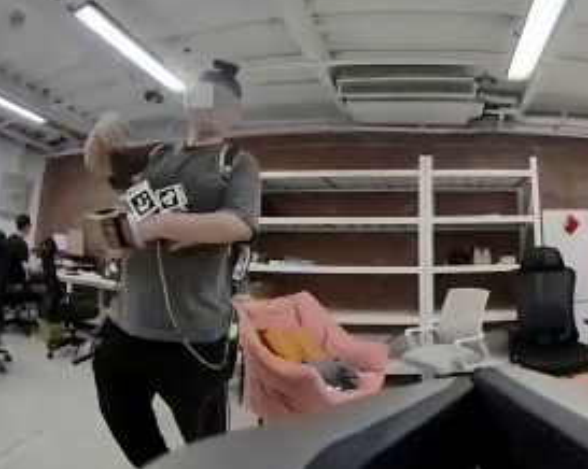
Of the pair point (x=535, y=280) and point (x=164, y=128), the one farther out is point (x=164, y=128).
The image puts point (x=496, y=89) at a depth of 2.33 m.
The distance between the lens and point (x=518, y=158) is 2.53 m.
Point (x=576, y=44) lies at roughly 1.58 m from the camera.
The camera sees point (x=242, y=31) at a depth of 2.49 m.
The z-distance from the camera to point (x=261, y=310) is 1.77 m.
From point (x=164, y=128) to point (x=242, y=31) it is 2.01 m.
